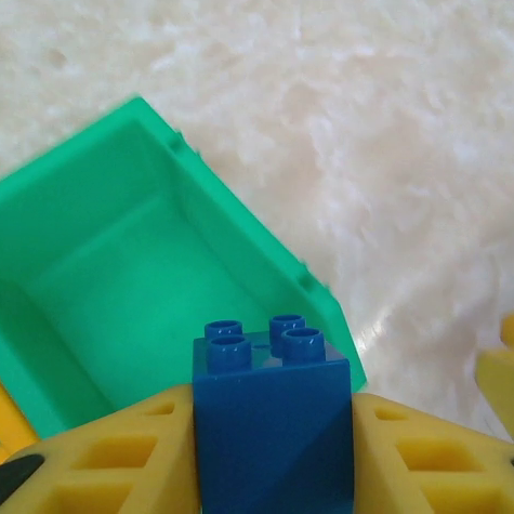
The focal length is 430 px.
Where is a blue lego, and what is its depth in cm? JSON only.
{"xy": [272, 390], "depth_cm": 8.2}
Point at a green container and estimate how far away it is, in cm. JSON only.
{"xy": [83, 269], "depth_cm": 25.4}
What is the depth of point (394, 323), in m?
0.26
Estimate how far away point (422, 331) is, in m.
0.26
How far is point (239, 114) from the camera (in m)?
0.30
